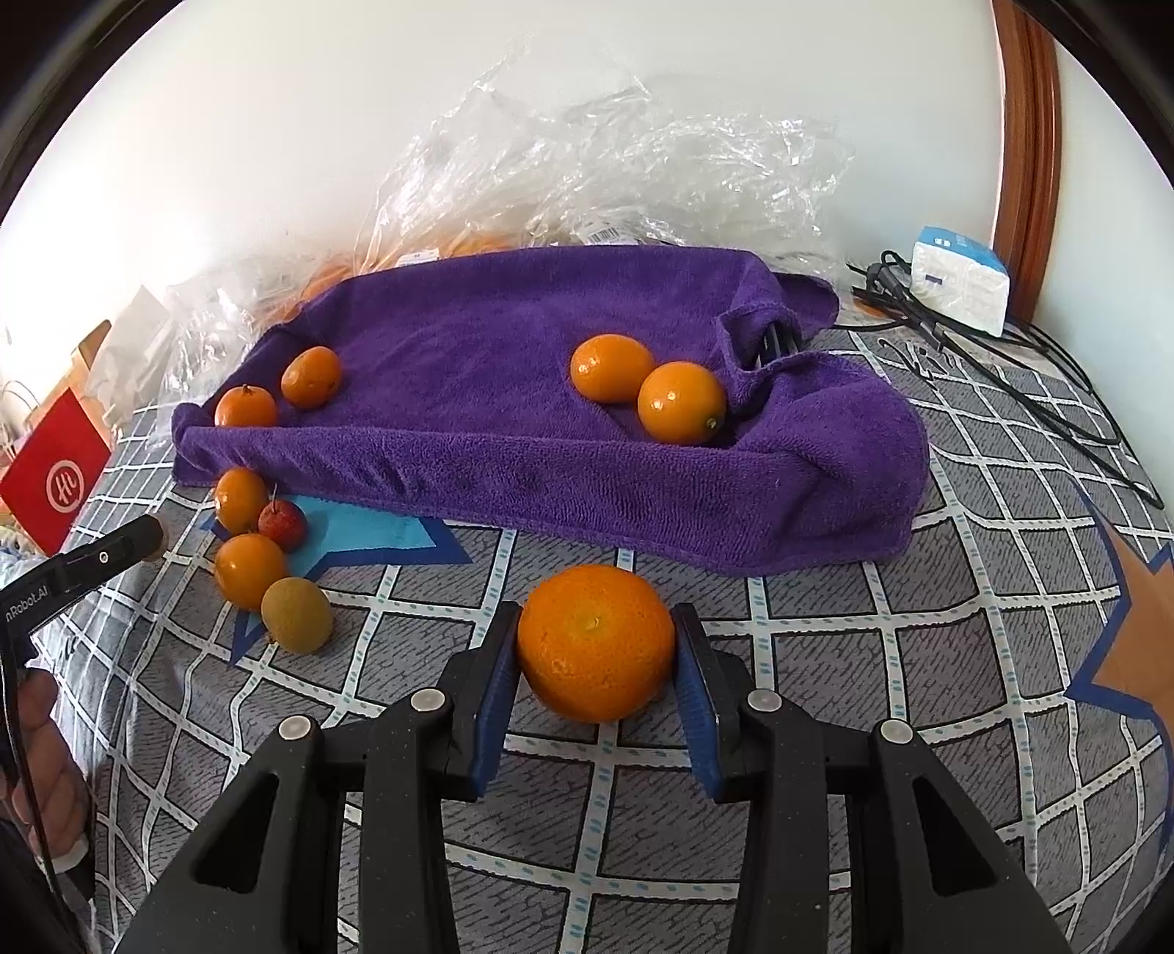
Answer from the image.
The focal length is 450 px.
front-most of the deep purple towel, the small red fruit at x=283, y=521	the small red fruit
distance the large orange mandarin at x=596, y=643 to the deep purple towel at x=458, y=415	14.8 cm
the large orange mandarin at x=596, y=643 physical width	3.7 cm
